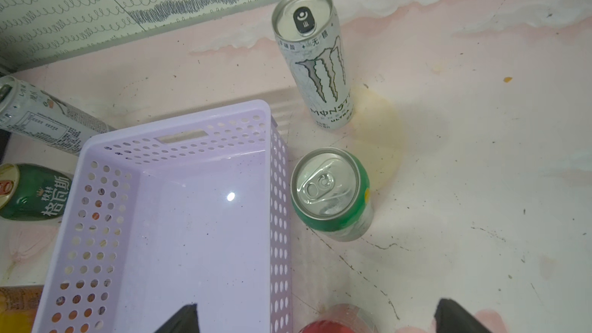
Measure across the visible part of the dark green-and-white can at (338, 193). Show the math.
True size ≈ 6.0 cm
Endpoints: (291, 200), (369, 189)
Apparent size = √((369 − 291)² + (200 − 189)²) = 79 px
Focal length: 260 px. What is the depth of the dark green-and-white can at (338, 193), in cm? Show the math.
Depth = focal length × true size / apparent size = 260 × 6.0 / 79 = 19.7 cm
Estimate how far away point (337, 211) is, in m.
0.188
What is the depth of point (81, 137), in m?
0.345
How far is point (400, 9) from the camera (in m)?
0.373
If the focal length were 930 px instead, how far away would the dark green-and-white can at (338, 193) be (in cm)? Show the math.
Depth = focal length × true size / apparent size = 930 × 6.0 / 79 = 70.6 cm
